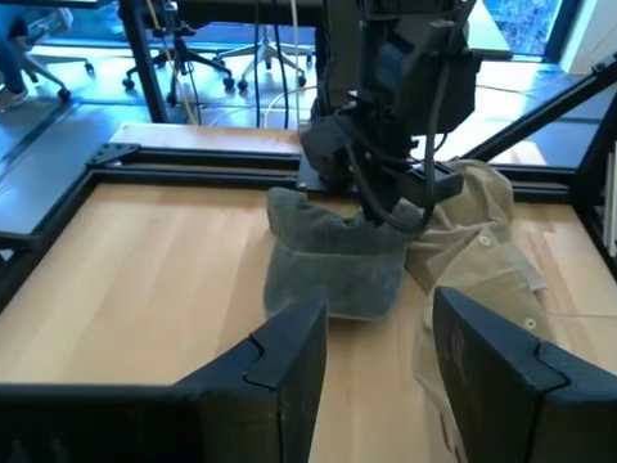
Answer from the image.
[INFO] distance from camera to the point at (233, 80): 267.3 cm
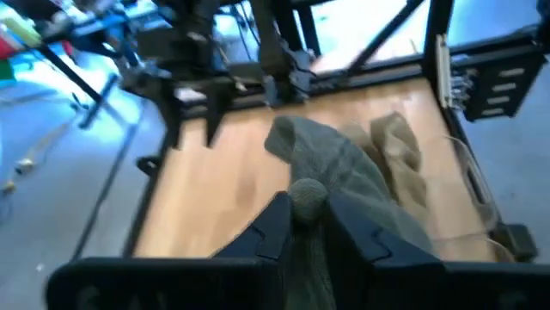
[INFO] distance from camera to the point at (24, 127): 309.0 cm
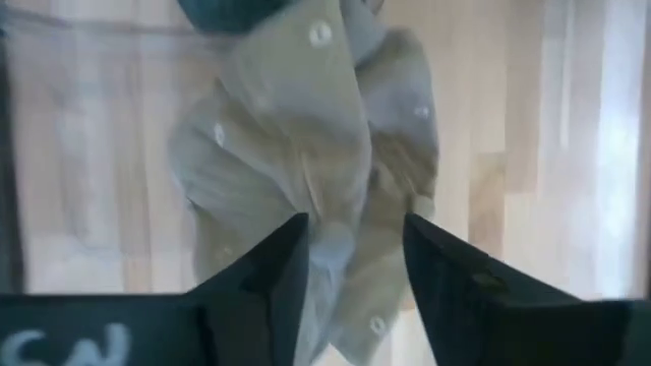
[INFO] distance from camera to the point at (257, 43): 13.0 cm
